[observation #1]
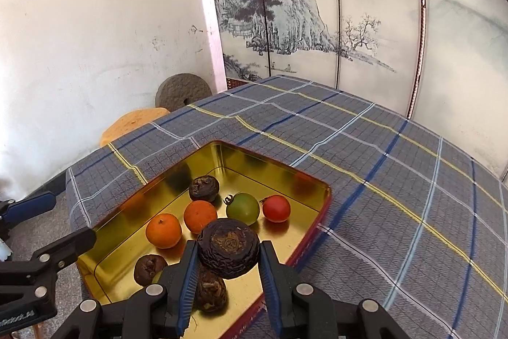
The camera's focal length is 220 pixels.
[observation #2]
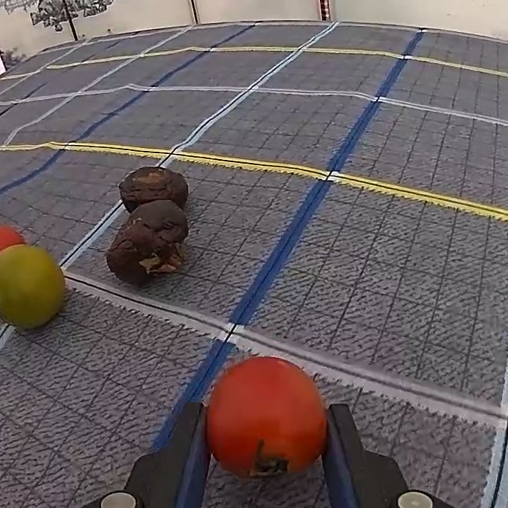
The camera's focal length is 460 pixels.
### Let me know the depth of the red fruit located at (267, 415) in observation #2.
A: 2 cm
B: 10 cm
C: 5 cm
B

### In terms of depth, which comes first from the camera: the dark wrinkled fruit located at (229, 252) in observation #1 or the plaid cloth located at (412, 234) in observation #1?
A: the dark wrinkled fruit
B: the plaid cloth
A

